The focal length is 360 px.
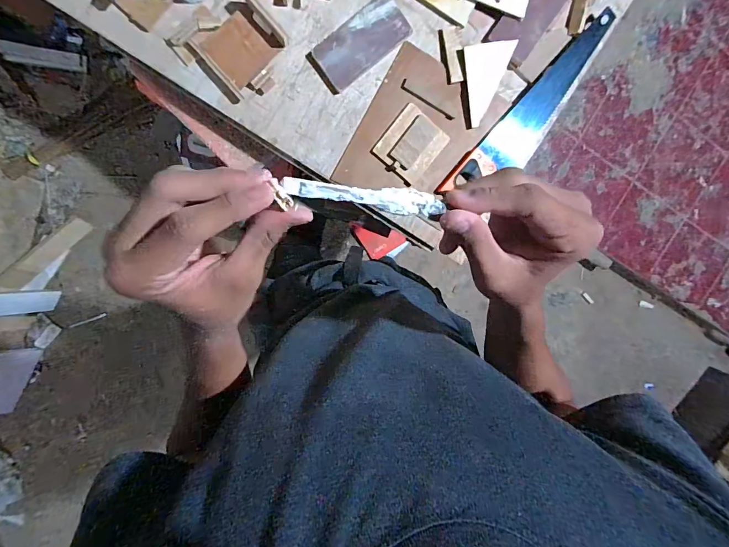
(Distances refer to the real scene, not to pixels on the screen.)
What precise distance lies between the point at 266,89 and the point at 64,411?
5.867ft

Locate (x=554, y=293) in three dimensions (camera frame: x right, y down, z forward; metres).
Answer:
(0.862, 0.089, 1.651)

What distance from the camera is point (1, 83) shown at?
1.29m

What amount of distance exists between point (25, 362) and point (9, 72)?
109.9cm

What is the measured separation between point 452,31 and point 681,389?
197.7 cm

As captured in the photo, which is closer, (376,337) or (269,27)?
(376,337)

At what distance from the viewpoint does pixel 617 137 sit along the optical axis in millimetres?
1475

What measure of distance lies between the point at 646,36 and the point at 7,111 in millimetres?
2426

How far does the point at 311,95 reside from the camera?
2.462 ft

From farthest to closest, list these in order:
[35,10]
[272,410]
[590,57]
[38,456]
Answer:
[38,456] > [35,10] > [590,57] > [272,410]

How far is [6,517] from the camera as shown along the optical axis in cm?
159.0

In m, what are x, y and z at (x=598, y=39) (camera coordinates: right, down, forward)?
(0.501, -0.500, 0.779)

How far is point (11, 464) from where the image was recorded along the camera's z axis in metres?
1.56

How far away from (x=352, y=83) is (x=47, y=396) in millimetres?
1858

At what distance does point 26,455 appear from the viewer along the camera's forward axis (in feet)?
5.23

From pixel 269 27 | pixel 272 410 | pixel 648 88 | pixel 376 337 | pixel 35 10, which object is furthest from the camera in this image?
pixel 648 88

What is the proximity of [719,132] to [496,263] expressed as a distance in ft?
6.39

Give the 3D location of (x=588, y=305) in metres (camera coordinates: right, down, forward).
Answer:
(1.031, 0.148, 1.674)

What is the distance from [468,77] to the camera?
2.483 feet

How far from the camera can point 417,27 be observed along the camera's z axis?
29.60 inches

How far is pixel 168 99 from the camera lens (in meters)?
0.79

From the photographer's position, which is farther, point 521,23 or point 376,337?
point 521,23

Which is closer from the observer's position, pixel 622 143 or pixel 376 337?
pixel 376 337
